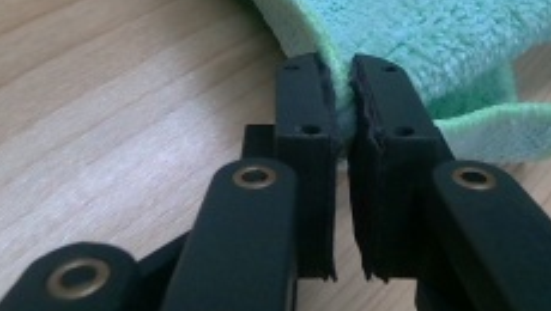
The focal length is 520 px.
* **the towel at pixel (513, 127) / point (386, 37) distance:** 36 millimeters.
* **point (377, 75) ↔ point (475, 278) distance:** 48 millimeters.
* **estimated depth of point (386, 37):** 120 millimeters.
* **depth to point (475, 278):** 61 millimeters.
* **more distant: point (377, 75) or point (147, 39):** Point (147, 39).
* **the towel at pixel (513, 127) distance to camera:** 116 millimeters.
* **point (295, 142) depth estimate:** 81 millimeters.
* **sensor-to-point (85, 247) distance:** 66 millimeters.
